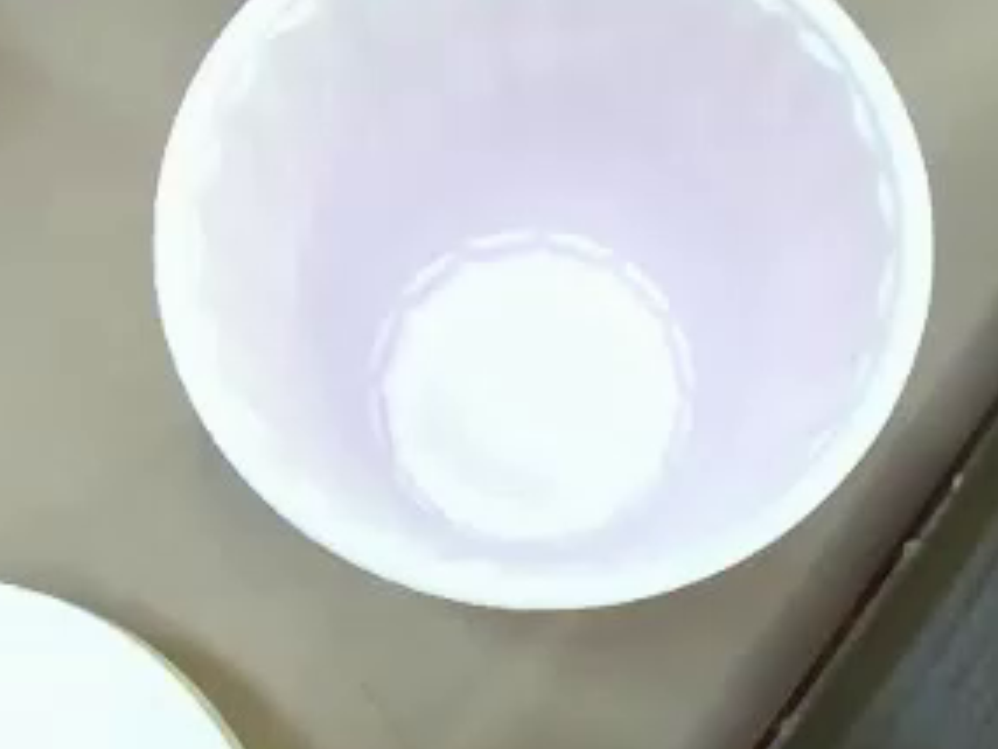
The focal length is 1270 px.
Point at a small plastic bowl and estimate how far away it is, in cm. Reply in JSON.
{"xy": [548, 218], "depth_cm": 24.1}
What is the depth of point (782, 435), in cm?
17.6
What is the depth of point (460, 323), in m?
0.247
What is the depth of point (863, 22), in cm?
27.9
